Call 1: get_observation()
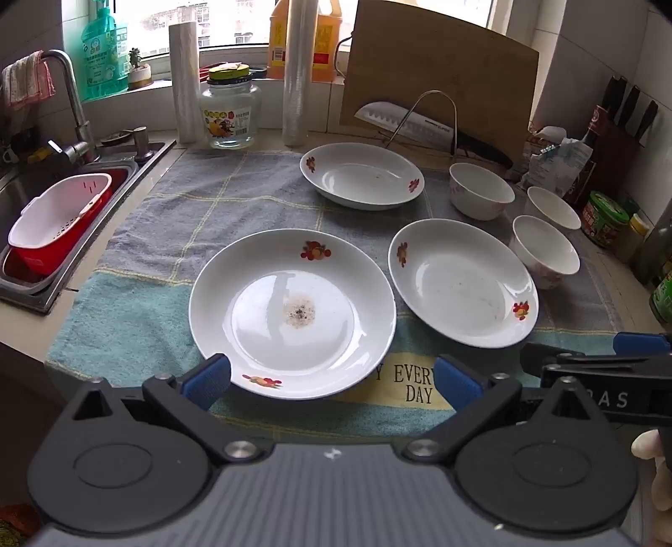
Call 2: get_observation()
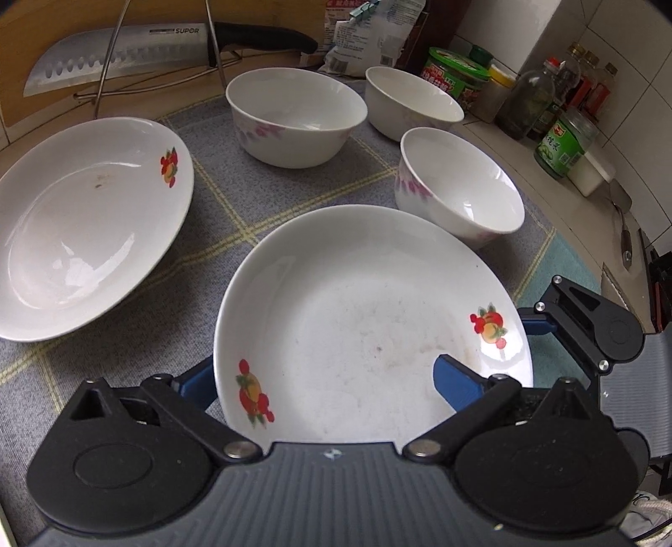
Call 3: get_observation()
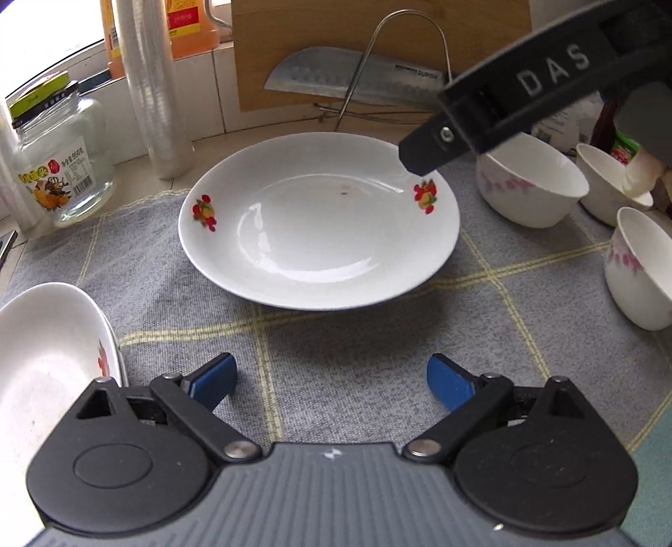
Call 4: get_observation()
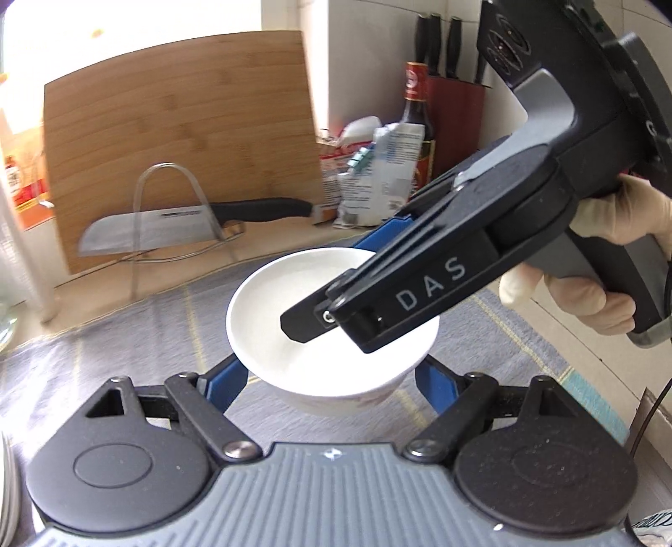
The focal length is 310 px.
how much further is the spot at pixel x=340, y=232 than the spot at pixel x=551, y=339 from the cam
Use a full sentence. Measured from the camera, the spot at pixel x=340, y=232 sits behind the spot at pixel x=551, y=339 by 16.2 cm.
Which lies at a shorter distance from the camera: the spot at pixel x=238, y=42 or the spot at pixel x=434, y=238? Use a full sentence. Of the spot at pixel x=434, y=238 and the spot at pixel x=238, y=42, the one nearer the lens is the spot at pixel x=434, y=238.
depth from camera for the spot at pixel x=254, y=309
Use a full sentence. The camera sees the spot at pixel x=254, y=309 at a depth of 17.2 cm.
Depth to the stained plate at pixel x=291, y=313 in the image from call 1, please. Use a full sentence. The image puts the stained plate at pixel x=291, y=313 in the image from call 1 at a depth of 28.6 cm.
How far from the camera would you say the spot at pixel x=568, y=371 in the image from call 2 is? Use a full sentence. From the look of it, the spot at pixel x=568, y=371 in the image from call 2 is 21.1 cm from the camera.
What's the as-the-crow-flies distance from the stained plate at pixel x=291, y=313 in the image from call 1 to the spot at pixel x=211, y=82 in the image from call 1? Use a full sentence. The distance separating the stained plate at pixel x=291, y=313 in the image from call 1 and the spot at pixel x=211, y=82 in the image from call 1 is roughly 42.8 cm.
